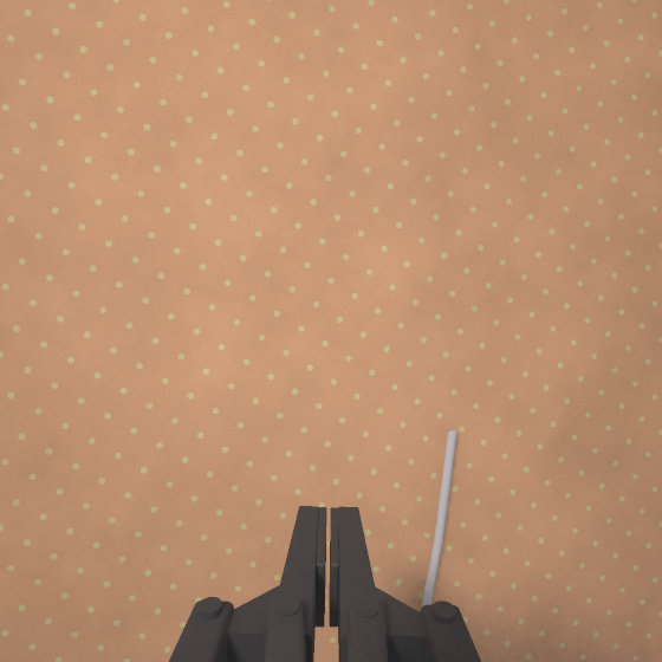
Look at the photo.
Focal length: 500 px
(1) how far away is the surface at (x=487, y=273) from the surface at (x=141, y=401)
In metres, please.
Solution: approx. 0.190 m
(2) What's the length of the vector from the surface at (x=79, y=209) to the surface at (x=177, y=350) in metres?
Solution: approx. 0.082 m
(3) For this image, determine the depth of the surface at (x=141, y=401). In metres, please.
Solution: approx. 0.249 m
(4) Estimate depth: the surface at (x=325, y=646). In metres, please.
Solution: approx. 0.265 m
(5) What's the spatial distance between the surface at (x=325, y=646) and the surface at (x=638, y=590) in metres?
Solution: approx. 0.179 m
